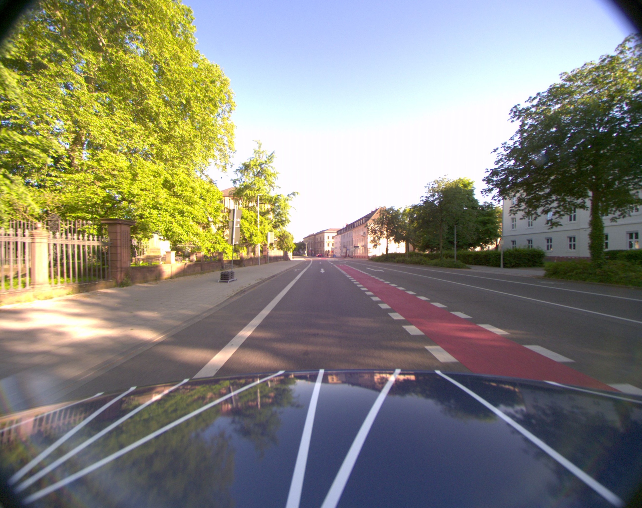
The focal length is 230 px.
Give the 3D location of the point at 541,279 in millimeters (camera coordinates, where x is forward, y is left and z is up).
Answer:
(13166, -12820, -1312)

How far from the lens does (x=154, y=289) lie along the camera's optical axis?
944cm

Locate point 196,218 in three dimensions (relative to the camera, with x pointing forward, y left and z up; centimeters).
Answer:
(1162, 650, 194)

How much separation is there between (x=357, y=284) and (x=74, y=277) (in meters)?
10.8

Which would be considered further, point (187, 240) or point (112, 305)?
point (187, 240)

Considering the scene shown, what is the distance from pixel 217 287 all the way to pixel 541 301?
12.1 meters

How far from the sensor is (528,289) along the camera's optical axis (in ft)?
31.6

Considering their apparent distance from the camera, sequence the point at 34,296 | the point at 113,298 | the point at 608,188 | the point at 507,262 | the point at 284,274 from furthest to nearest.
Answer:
the point at 507,262, the point at 284,274, the point at 608,188, the point at 113,298, the point at 34,296

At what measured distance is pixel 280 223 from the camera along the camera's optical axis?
38528 millimetres

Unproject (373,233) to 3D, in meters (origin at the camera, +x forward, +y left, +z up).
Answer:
(43.53, -9.87, 4.49)

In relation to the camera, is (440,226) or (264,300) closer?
(264,300)

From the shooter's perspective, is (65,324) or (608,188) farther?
(608,188)

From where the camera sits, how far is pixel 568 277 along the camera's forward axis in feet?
39.8

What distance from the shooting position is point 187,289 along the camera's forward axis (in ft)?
31.9

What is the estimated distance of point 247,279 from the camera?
1337cm

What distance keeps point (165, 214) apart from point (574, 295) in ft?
56.2

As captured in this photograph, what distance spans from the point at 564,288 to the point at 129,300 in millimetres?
17511

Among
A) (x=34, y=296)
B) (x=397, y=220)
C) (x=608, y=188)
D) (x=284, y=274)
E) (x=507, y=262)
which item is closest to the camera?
(x=34, y=296)

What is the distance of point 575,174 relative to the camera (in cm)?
1250

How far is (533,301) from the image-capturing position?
7180 millimetres

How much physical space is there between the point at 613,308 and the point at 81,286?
1643 centimetres

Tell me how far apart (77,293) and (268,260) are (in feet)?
82.1

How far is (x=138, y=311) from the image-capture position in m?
6.42
